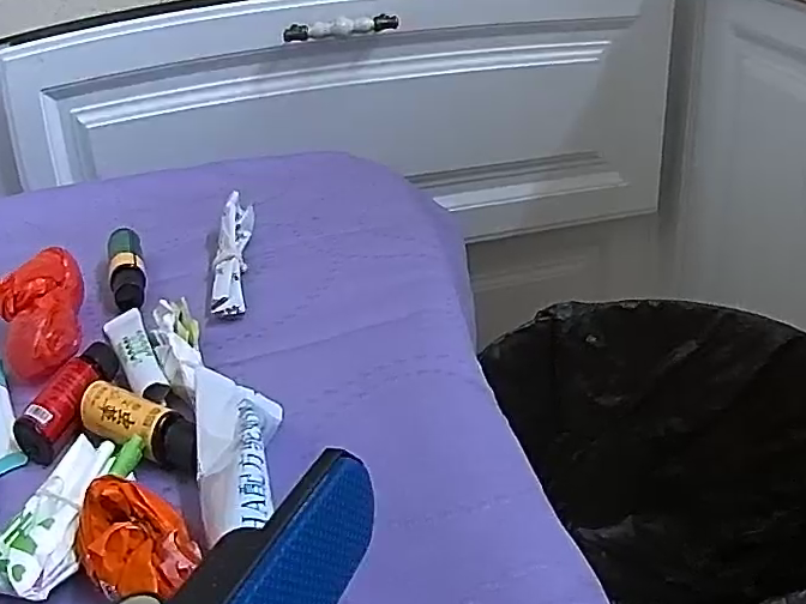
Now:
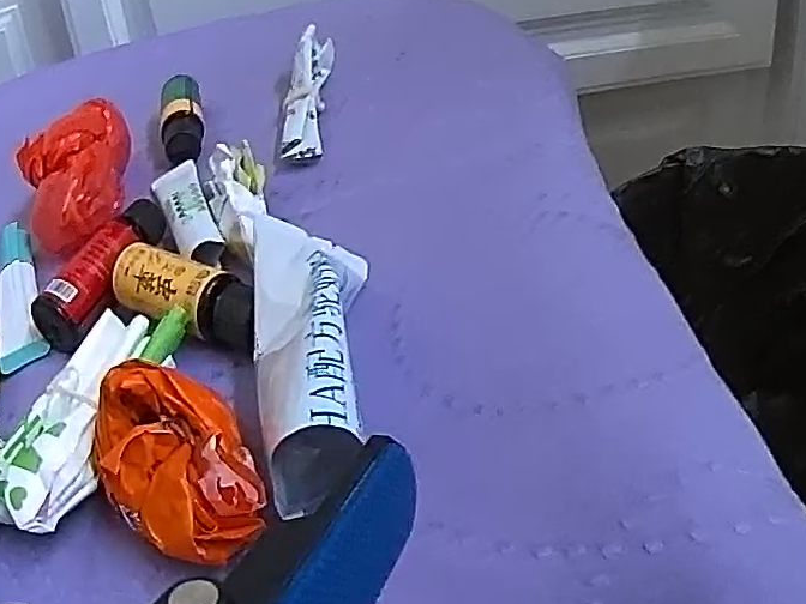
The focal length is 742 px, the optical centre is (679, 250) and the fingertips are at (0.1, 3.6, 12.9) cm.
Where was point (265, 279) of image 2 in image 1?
[205, 418]
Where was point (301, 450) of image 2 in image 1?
[236, 542]
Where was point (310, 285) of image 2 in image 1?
[238, 426]
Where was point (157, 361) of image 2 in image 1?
[124, 476]
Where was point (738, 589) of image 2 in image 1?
out of view
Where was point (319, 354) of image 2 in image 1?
[247, 477]
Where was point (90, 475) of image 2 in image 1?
[74, 558]
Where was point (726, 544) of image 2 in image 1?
out of view
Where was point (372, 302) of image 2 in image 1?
[287, 438]
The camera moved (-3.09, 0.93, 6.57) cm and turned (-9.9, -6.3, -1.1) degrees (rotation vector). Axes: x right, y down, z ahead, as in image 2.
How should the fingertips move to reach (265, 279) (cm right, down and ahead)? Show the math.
Match in image 1: (205, 418)
Lens distortion: too large to triangulate
Estimated depth ≈ 19.3 cm
Right of the camera ≈ -12.1 cm
Down from the camera ≈ 0.9 cm
From the fingertips = (right, down, depth) - fingertips = (-12.1, 0.9, 19.3) - (0.1, 3.6, 12.9) = (-12.2, -2.7, 6.4) cm
Would the fingertips close on that exact spot? no
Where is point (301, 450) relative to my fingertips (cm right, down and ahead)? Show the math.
Match in image 1: (236, 542)
Lens distortion: too large to triangulate
Estimated depth ≈ 14.4 cm
Right of the camera ≈ -8.3 cm
Down from the camera ≈ 4.4 cm
From the fingertips = (right, down, depth) - fingertips = (-8.3, 4.4, 14.4) - (0.1, 3.6, 12.9) = (-8.4, 0.8, 1.5) cm
Would the fingertips close on that exact spot? no
